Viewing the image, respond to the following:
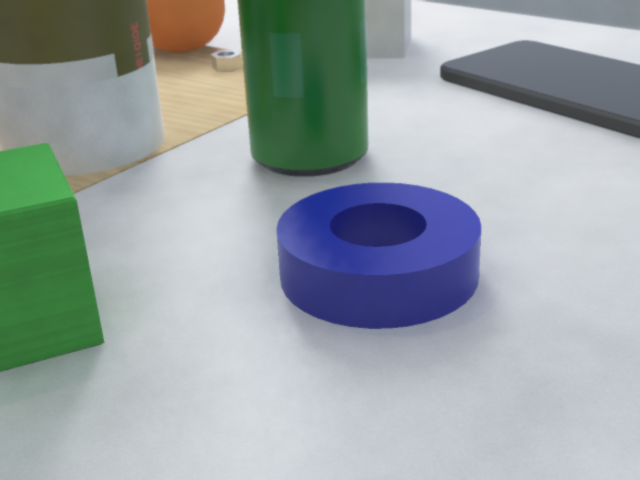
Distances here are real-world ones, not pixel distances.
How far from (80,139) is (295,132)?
3.75 inches

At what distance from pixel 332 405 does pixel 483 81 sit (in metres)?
0.268

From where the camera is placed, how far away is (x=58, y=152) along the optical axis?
37.4 centimetres

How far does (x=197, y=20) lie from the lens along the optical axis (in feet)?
1.717

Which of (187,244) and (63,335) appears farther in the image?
(187,244)

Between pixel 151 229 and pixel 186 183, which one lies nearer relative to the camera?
pixel 151 229

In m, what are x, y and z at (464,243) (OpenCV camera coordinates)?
(0.045, 0.001, 0.268)

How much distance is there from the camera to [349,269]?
257mm

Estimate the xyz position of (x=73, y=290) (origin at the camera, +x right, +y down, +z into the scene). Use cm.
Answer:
(-7.2, 1.5, 24.9)

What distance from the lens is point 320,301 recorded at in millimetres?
265

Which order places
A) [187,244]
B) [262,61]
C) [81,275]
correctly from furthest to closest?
[262,61]
[187,244]
[81,275]

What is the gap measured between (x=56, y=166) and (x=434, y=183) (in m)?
0.160

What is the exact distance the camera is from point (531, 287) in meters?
0.280

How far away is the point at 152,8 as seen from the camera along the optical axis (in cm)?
51.8

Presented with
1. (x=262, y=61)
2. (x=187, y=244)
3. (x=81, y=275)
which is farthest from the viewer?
(x=262, y=61)

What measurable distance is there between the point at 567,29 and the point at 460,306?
1.155 ft

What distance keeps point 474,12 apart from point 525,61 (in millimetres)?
154

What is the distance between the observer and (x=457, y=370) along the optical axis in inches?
9.54

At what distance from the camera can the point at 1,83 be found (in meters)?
0.366

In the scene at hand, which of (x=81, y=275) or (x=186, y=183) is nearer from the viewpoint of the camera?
(x=81, y=275)

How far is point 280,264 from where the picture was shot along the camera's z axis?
28.1cm

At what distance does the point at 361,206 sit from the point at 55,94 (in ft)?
0.491

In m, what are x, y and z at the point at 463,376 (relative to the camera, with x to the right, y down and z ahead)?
(0.040, 0.038, 0.240)
